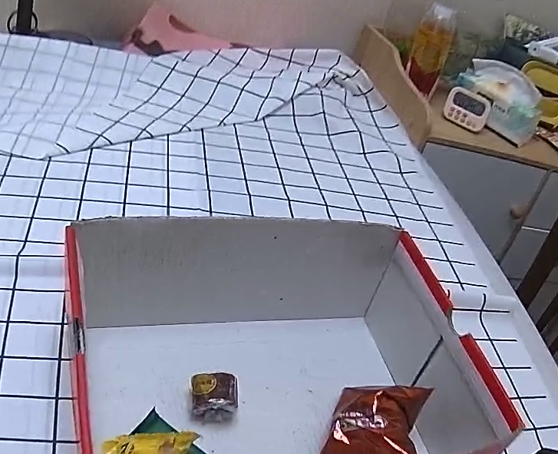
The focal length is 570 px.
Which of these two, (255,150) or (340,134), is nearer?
(255,150)

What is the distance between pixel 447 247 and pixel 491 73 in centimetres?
49.8

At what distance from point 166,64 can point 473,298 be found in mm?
586

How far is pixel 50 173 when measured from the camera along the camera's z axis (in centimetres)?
62.1

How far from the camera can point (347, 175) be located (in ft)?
2.546

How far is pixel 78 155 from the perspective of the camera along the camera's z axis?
2.173 ft

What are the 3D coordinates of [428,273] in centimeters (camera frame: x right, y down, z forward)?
(12.2, 3.5, 45.6)

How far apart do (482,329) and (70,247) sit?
0.429m

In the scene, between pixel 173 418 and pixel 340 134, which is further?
pixel 340 134

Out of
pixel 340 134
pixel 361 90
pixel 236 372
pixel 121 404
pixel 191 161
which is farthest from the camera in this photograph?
pixel 361 90

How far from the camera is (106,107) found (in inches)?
29.73

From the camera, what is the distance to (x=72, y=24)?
39.46 inches

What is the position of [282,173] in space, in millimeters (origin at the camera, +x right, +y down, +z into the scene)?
(4, -68, 736)

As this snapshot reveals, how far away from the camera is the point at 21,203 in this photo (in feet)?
1.858

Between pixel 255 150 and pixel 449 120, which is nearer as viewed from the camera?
pixel 255 150

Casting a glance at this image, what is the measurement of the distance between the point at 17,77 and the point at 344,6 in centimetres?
64.5

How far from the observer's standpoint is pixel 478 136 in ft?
3.209

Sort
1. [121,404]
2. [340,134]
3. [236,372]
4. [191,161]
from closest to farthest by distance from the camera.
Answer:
1. [121,404]
2. [236,372]
3. [191,161]
4. [340,134]

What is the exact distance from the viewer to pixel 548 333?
3.655 ft

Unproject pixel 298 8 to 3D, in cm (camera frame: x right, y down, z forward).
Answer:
(4.5, -43.6, 108.8)

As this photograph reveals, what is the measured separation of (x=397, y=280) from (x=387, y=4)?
806 mm

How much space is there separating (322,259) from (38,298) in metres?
0.248

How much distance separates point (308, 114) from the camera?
87.3cm
